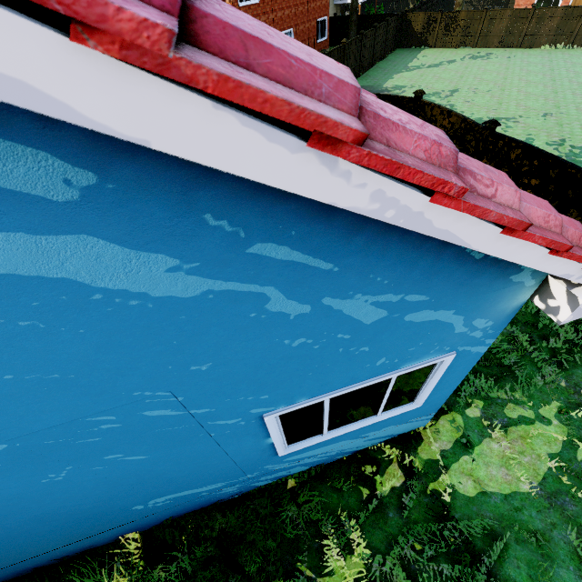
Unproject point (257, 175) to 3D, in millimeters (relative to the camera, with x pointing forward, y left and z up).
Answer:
(769, 88, 306)

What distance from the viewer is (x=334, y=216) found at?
4.31 feet

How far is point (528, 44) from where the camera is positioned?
23.3 m

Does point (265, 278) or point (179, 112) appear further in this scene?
point (265, 278)

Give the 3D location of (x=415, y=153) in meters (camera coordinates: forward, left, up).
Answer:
(0.97, -0.41, 0.46)

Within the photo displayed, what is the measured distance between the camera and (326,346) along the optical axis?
2121 millimetres

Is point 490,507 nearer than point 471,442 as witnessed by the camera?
Yes

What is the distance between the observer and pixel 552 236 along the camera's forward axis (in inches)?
56.3

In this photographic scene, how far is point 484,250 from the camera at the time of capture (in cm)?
132

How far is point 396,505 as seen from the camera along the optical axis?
4477mm

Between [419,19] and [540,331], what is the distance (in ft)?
104

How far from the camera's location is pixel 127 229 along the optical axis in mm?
1078

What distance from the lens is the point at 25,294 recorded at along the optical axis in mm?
1141

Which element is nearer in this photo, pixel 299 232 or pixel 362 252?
pixel 299 232

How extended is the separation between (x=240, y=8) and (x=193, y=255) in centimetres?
2140

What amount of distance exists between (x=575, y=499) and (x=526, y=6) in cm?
4003

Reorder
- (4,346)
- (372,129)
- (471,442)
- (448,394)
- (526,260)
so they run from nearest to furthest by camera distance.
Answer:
(372,129) < (4,346) < (526,260) < (448,394) < (471,442)

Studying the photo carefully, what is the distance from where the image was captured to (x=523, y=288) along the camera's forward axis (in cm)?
239

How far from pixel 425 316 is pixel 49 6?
235 cm

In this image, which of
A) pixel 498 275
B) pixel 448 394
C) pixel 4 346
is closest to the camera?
pixel 4 346

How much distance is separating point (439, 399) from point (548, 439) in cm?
254

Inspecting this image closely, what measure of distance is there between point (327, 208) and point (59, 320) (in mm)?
1273

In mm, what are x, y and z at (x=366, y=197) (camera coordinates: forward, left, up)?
(922, -238, 295)
